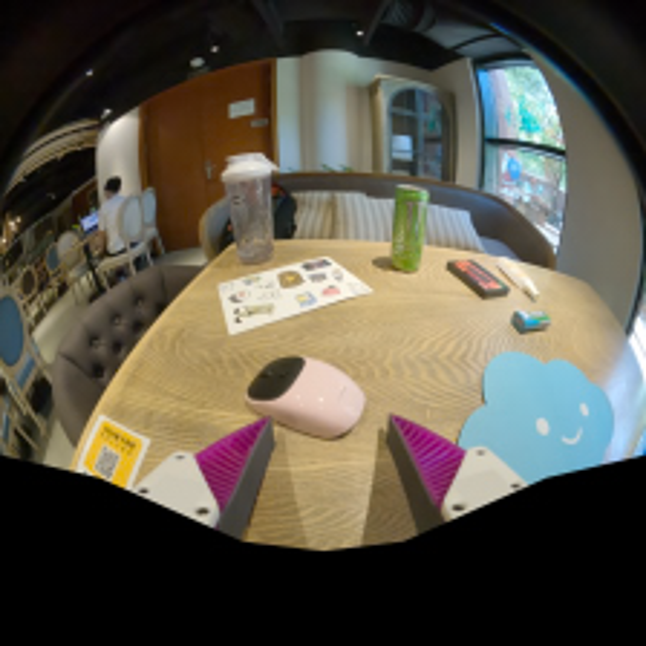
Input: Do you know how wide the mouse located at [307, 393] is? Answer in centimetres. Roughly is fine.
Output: About 6 cm
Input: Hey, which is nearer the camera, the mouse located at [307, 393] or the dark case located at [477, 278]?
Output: The mouse
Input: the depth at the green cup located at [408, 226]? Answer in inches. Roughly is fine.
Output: About 15 in
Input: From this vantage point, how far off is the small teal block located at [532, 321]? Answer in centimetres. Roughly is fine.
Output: About 28 cm
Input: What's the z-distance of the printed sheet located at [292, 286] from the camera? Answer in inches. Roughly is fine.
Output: About 16 in
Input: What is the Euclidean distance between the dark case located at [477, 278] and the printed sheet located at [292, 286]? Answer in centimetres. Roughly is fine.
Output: About 32 cm
